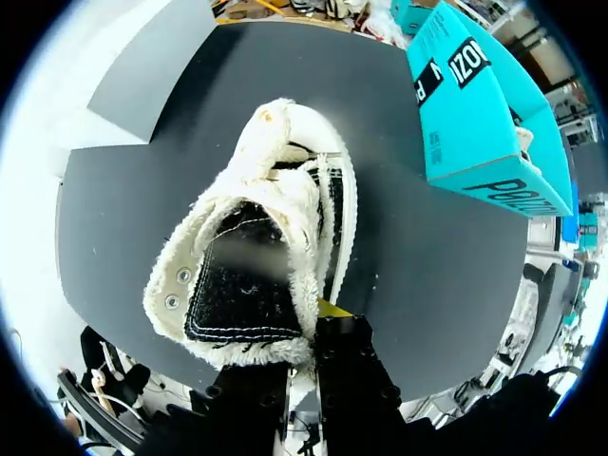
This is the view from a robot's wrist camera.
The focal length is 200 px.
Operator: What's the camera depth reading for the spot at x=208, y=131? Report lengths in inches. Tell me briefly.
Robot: 8.9 inches.
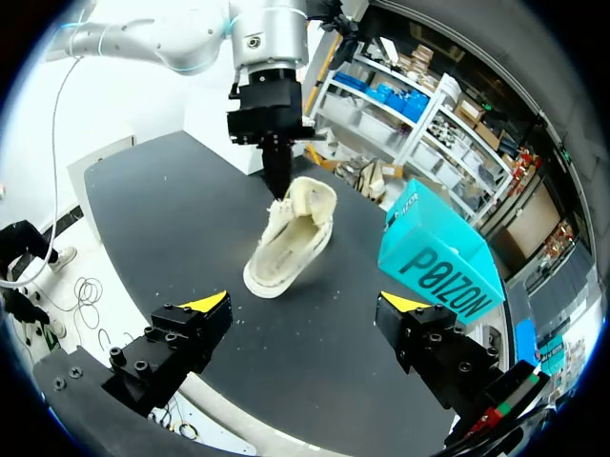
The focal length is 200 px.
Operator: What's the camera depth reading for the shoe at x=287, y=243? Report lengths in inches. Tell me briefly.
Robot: 14.5 inches.
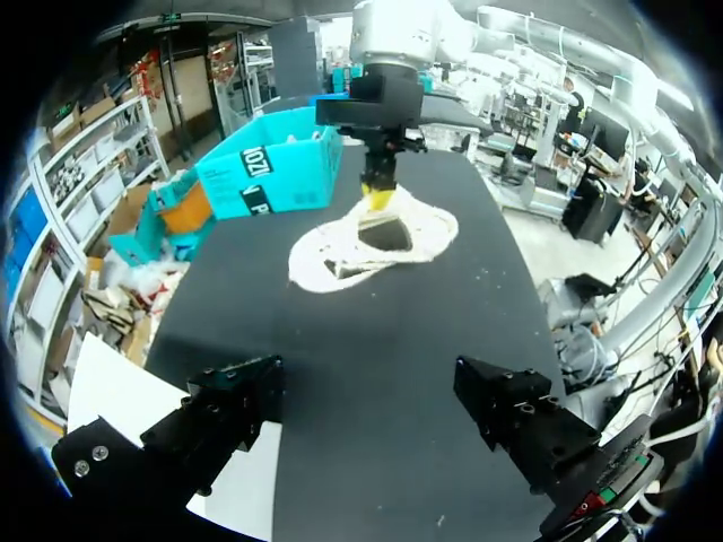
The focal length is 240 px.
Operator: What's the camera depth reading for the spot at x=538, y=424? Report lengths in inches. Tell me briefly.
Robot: 1.9 inches.
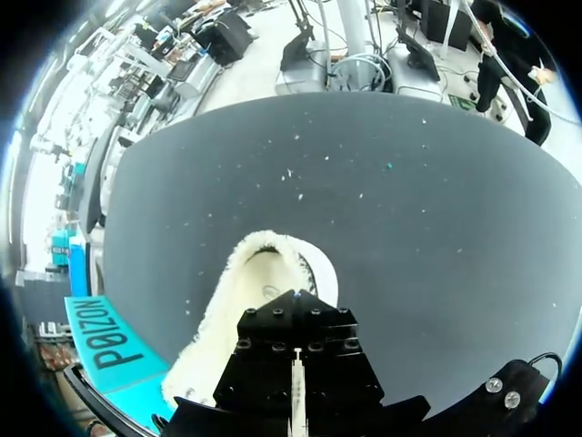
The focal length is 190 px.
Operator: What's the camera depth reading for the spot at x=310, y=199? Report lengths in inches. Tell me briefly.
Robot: 6.2 inches.
